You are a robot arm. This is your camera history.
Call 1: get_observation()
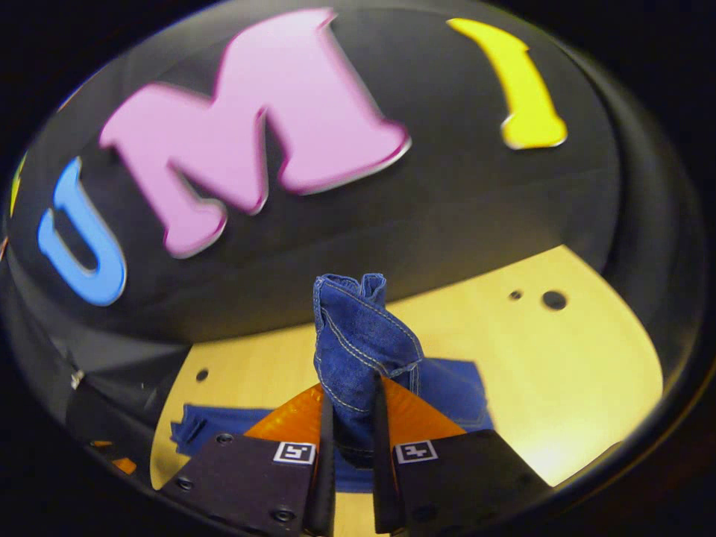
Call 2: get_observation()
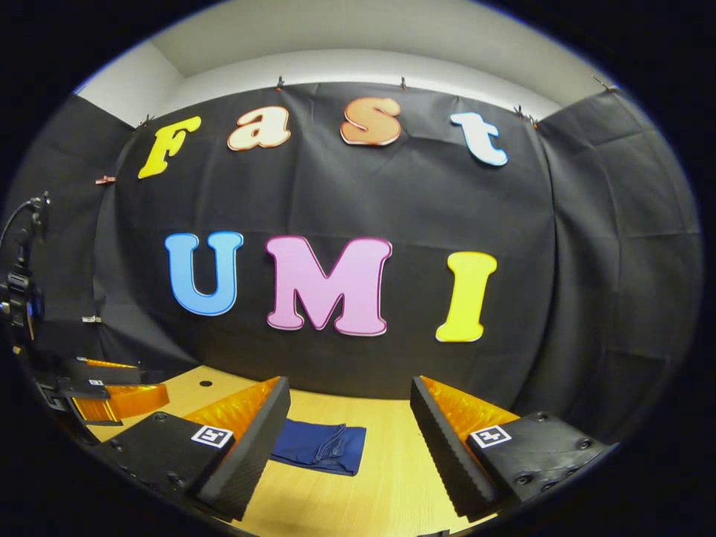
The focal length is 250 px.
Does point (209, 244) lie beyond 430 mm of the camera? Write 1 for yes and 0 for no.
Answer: 1
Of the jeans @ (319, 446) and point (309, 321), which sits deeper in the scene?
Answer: Point (309, 321).
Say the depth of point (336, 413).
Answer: About 644 mm.
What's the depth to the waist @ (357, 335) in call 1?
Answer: About 137 mm.
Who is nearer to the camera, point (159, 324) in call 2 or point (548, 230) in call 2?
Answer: Point (548, 230) in call 2.
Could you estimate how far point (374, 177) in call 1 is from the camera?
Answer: About 321 mm.
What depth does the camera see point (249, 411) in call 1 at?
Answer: About 359 mm.
